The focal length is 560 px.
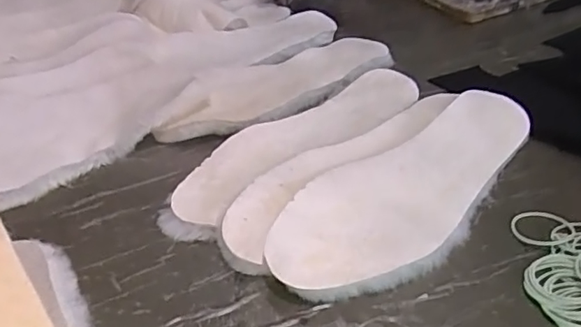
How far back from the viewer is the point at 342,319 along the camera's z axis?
0.351m

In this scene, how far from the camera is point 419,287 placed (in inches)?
14.43

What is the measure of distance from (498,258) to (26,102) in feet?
1.370

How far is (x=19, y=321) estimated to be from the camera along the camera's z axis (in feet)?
0.993

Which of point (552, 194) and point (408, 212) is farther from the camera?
point (552, 194)

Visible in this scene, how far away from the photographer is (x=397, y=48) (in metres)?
0.679

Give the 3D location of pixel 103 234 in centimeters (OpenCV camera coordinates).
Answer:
(-14.0, 5.3, 41.8)

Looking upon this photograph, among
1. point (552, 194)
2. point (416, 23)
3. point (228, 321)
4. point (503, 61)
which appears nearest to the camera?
point (228, 321)

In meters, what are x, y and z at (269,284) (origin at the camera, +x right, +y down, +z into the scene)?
(-0.014, 0.081, 0.373)

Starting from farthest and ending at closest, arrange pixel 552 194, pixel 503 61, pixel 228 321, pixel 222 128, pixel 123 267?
pixel 503 61 → pixel 222 128 → pixel 552 194 → pixel 123 267 → pixel 228 321

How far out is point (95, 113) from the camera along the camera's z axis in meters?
0.502

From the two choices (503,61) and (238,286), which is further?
(503,61)

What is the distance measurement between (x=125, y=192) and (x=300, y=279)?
0.178 metres

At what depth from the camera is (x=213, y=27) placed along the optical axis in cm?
63.6

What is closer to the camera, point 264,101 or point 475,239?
point 475,239

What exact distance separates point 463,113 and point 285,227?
0.194 m

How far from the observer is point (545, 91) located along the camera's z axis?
1.754ft

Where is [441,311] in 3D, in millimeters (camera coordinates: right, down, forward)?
(96, 94, 353)

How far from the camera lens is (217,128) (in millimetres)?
501

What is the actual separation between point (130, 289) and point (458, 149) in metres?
0.269

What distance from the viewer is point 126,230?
421 millimetres

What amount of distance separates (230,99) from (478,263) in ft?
0.896

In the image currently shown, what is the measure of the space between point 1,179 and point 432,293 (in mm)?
343
